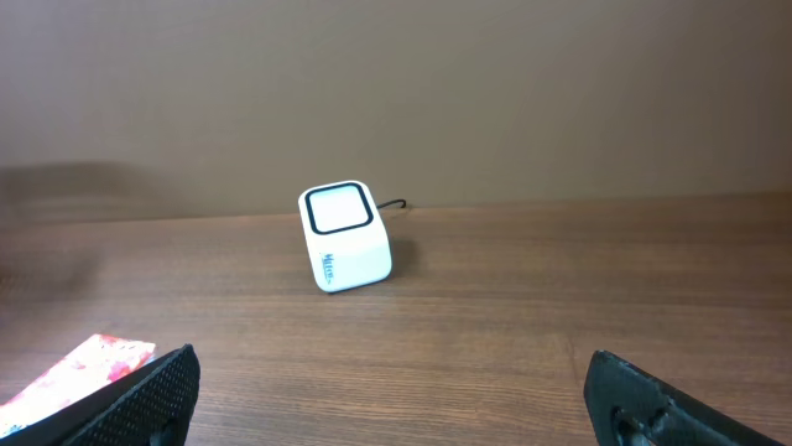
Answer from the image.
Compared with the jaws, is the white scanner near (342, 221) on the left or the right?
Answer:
left
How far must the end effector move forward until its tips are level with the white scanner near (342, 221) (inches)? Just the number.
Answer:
13.7
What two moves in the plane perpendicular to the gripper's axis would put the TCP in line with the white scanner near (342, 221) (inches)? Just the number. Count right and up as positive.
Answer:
-2.4, -4.7
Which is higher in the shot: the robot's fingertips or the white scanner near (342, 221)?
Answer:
the white scanner near (342, 221)
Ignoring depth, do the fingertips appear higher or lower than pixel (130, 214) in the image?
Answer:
lower
